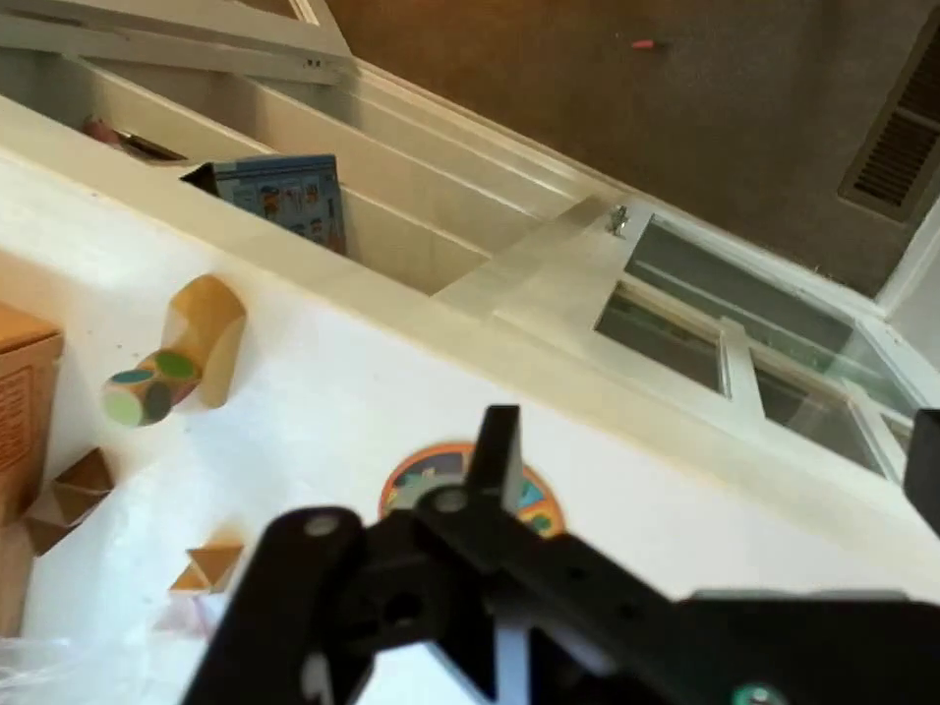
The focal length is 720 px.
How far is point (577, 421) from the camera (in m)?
0.332
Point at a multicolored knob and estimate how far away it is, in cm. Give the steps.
Position in the image: (152, 386)
Edges: (138, 364), (166, 414)
Size in pixels = √((166 - 138)² + (414 - 364)²) = 57 px
Physical size ≈ 2.4 cm
Depth = focal length · physical size / size in pixels = 720 · 2.4 / 57 = 30.3 cm
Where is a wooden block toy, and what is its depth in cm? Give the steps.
Position in the image: (192, 362)
Edges: (138, 426), (238, 299)
Size in pixels = √((238 - 138)² + (426 - 299)²) = 162 px
Physical size ≈ 7.2 cm
Depth = focal length · physical size / size in pixels = 720 · 7.2 / 162 = 32.0 cm
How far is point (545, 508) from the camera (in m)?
0.349
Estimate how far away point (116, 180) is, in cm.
34.8
